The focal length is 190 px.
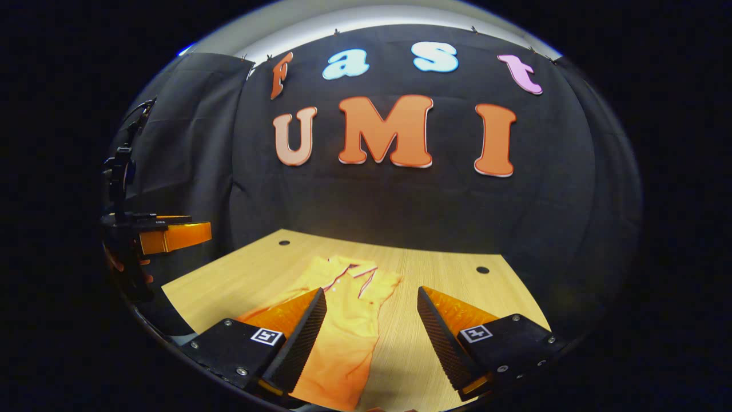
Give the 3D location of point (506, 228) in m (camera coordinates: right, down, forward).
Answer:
(0.572, 0.081, 0.589)

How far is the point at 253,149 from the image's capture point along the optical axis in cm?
77.1

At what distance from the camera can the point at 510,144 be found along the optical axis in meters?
0.483

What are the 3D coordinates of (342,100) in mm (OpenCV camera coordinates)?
(-95, -500, 607)

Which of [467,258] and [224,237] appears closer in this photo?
[467,258]

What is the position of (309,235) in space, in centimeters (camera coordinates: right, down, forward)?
(-27.4, 13.2, 83.8)

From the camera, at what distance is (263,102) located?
0.675 m

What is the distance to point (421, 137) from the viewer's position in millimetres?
581

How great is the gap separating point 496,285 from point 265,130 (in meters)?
1.195

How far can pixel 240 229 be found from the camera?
2.810 feet

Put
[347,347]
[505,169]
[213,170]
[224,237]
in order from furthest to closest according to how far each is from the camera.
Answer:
[224,237]
[213,170]
[505,169]
[347,347]

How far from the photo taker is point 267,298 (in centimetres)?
36.4

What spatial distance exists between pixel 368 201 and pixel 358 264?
11.29 inches

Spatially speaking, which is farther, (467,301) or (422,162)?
(422,162)

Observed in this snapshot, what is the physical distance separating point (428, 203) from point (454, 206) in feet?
0.337

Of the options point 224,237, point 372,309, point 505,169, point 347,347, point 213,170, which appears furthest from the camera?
point 224,237

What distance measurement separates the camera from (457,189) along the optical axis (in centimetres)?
61.0

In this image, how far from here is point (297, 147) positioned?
73.3cm

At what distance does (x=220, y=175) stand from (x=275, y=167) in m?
0.325

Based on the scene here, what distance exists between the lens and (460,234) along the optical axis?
2.170ft

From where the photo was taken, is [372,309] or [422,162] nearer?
[372,309]

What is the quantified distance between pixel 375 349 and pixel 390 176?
0.607 m

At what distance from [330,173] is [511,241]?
2.760 feet
